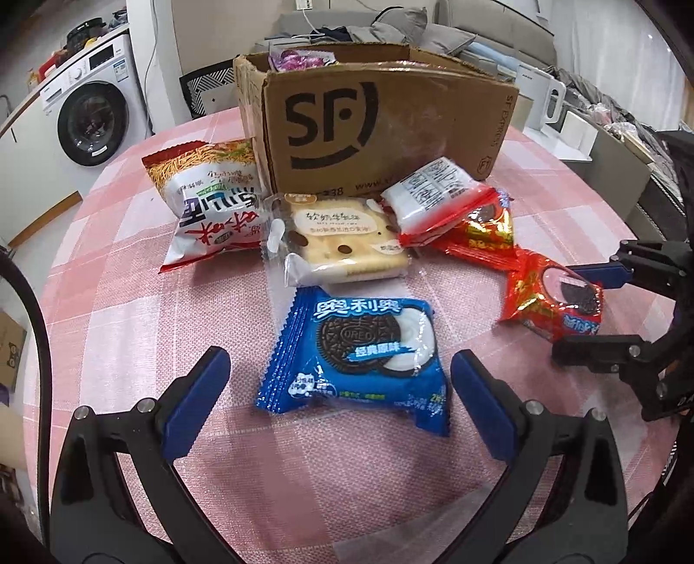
What's farther from the viewpoint: the point at column 522, row 332 or the point at column 322, row 481? -> The point at column 522, row 332 lies farther out.
What's farther from the viewpoint: the point at column 229, row 434 or the point at column 486, row 77? -> The point at column 486, row 77 lies farther out.
What's farther from the viewpoint: the point at column 523, row 246 or the point at column 205, row 181? -> The point at column 523, row 246 lies farther out.
What's the distance to the point at column 397, row 169 from the camera position? Report lengths in cm. Roughly is fine. -> Somewhere near 20 centimeters.
Kindly provide the distance between the point at column 397, row 169 and the point at column 322, row 481. Report lengths in cm. Roughly is fine. -> I'd say 22 centimeters.
